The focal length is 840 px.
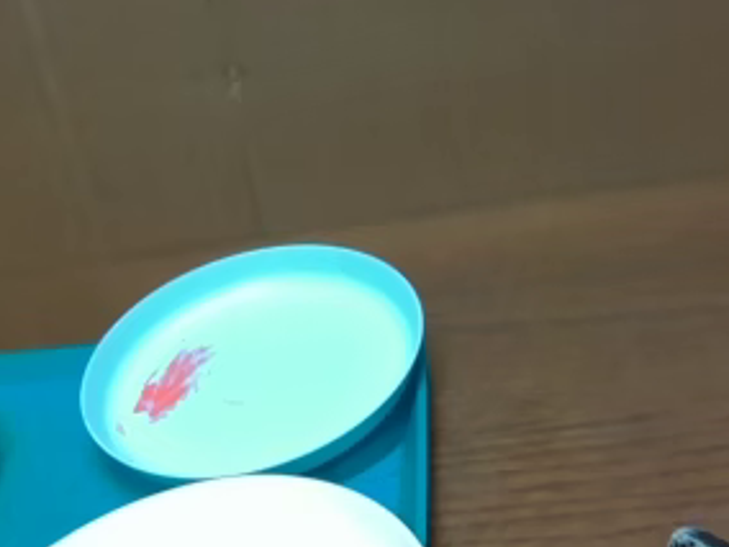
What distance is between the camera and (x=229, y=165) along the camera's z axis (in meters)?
0.630

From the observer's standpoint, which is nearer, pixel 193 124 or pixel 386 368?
pixel 386 368

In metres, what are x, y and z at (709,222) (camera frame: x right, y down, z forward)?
(0.210, -0.032, 0.544)

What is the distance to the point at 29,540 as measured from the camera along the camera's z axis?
370 mm

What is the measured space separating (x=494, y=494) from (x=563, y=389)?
3.17 inches

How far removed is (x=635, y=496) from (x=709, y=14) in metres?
0.347

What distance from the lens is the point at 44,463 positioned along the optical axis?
1.388ft

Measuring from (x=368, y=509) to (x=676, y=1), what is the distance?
40.5 cm

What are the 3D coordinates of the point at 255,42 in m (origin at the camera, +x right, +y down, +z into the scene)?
(-0.079, -0.164, 0.588)

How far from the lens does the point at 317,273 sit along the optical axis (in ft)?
1.655

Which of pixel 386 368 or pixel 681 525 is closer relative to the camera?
pixel 681 525

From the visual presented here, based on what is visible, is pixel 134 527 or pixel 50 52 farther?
pixel 50 52

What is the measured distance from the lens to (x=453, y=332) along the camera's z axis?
47.9 centimetres

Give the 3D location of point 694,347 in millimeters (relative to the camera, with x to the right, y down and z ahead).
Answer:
(159, 36, 429)

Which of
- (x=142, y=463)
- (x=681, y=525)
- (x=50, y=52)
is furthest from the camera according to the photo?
(x=50, y=52)

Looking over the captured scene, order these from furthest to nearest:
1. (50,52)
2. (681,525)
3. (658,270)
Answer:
(50,52) > (658,270) > (681,525)

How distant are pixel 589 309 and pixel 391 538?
22.5 cm

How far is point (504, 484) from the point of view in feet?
1.188

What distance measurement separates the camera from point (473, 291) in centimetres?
51.8

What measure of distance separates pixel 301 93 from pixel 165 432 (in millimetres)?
286

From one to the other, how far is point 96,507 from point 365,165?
1.080 ft

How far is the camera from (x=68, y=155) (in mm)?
638

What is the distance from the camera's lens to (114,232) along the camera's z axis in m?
0.664
